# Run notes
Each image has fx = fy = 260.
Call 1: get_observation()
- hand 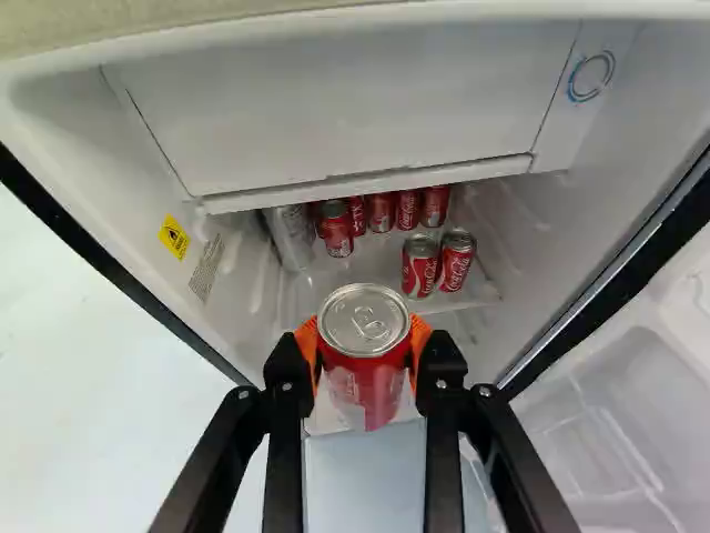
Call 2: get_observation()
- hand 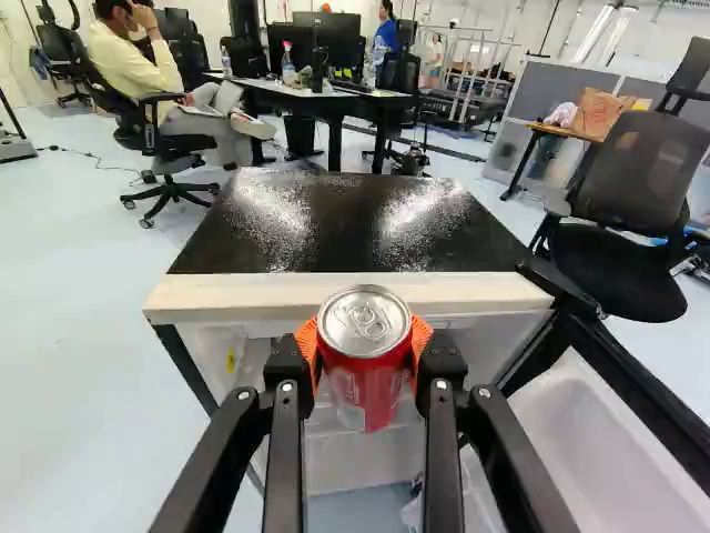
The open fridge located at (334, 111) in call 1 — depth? around 0.203 m
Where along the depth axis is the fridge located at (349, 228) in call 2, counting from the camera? around 0.379 m
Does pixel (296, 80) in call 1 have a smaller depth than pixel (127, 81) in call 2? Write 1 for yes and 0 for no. 1
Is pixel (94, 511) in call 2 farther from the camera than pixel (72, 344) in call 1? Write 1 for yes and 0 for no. 0
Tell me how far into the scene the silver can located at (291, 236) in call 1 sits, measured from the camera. around 0.469 m
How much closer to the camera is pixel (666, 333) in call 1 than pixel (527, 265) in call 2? 0.157 m
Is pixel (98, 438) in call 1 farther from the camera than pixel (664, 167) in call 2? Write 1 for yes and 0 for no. 0
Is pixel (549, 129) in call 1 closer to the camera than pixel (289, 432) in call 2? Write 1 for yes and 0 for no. 0
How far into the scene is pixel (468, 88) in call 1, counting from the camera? around 0.205 m
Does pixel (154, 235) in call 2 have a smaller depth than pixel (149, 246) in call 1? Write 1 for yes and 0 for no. 0
